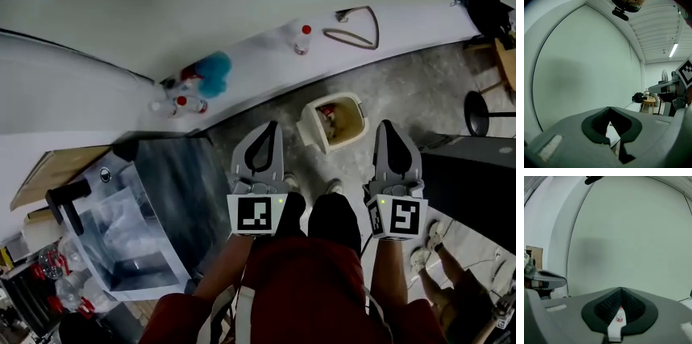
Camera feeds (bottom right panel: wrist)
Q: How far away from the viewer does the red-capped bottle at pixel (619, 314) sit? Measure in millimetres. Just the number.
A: 430
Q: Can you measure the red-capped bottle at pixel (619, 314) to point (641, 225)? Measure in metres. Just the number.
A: 0.846
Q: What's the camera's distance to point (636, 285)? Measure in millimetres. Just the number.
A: 515
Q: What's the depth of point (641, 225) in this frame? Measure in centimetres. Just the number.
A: 49.5
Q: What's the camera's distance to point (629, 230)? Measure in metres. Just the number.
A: 0.516
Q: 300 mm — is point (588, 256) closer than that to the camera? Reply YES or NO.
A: NO
